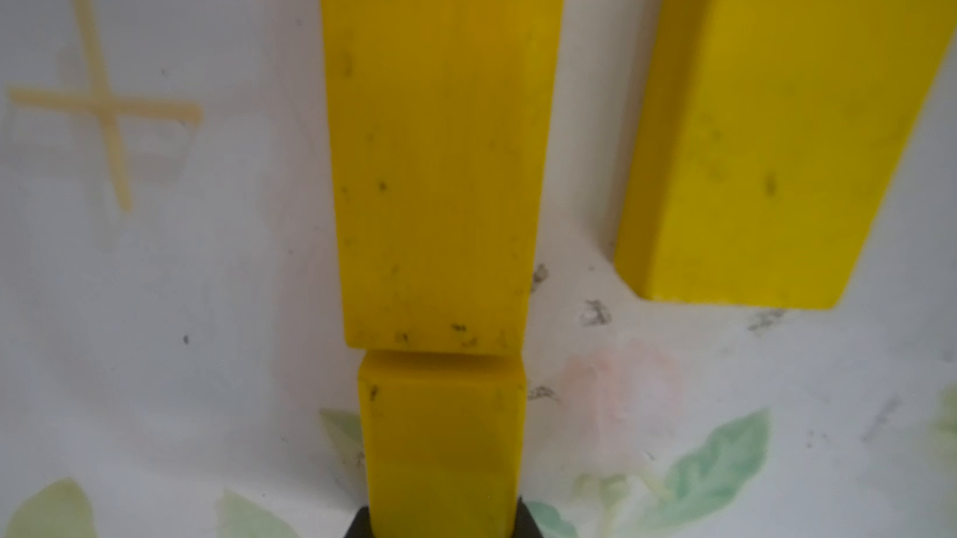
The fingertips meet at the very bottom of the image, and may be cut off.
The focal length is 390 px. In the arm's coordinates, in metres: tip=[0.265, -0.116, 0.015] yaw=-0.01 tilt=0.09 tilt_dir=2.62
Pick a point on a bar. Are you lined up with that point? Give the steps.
Bar: at (443, 441)
Where the gripper would land: (445, 528)
Gap right in the image ≈ 0.002 m
Gap up in the image ≈ 0.036 m
Image right, in the arm's axes = (cos(yaw), sin(yaw)) = (cos(-0.01), sin(-0.01)) = (1.000, -0.010)
Image up, in the arm's axes = (-sin(yaw), cos(yaw)) = (0.010, 1.000)
Move = gap right × image right + gap up × image up = 0.002 × (1.000, -0.010) + 0.036 × (0.010, 1.000) = (0.002, 0.036) m
Goal = tip + move = (0.265, -0.116) + (0.002, 0.036) = (0.267, -0.080) m
Distance to move = √(0.002² + 0.036²) = 0.036 m
Lined up (within 0.02 m)? 0.036 ≥ 0.02, so no
